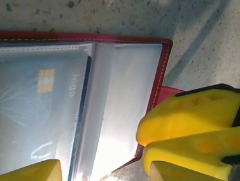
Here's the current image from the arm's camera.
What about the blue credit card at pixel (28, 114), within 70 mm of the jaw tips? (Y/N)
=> Y.
